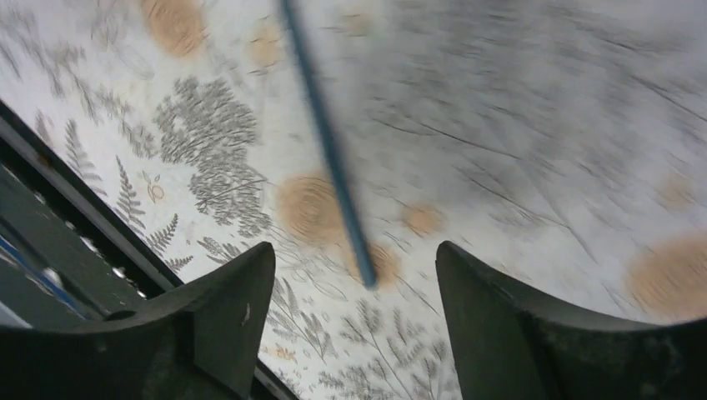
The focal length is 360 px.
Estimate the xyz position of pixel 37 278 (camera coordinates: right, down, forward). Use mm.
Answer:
(-227, 53, 253)

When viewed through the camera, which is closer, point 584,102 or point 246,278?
point 246,278

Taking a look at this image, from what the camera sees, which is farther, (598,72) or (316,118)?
(316,118)

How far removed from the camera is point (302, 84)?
157 millimetres

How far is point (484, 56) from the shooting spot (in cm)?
13.7

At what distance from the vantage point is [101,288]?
246 millimetres

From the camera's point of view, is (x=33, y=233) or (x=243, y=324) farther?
(x=33, y=233)

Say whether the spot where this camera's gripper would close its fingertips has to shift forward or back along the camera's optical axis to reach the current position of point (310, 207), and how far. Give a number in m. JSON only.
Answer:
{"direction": "forward", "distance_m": 0.034}

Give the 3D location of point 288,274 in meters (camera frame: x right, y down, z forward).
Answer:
(-0.039, 0.040, 0.206)

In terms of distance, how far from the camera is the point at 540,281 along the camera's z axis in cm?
17.4

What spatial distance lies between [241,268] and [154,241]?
13.9cm

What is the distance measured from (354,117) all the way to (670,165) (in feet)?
0.419

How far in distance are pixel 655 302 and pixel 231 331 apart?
7.35 inches

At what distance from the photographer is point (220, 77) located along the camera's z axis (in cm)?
16.3

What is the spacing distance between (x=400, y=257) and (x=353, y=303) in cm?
4.3

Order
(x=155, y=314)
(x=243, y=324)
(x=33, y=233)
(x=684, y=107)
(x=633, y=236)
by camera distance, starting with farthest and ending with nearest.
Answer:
1. (x=33, y=233)
2. (x=633, y=236)
3. (x=684, y=107)
4. (x=243, y=324)
5. (x=155, y=314)

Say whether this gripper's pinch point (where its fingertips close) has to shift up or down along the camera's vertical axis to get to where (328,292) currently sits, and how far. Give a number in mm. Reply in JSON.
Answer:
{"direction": "down", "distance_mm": 32}

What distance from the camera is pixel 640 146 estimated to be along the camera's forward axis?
0.139 metres

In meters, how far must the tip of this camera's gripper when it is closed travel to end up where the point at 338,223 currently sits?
0.037

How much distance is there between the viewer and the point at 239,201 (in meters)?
0.191

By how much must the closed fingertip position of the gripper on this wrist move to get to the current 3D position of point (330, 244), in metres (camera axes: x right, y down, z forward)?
(-0.013, 0.003, 0.041)

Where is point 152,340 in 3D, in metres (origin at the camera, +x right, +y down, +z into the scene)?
(-0.036, 0.024, 0.062)

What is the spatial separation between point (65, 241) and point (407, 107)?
0.236 meters

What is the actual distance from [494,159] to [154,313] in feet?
0.442

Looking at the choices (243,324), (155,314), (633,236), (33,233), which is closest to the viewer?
(155,314)

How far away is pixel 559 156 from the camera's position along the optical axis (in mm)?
147

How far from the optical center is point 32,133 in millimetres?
202
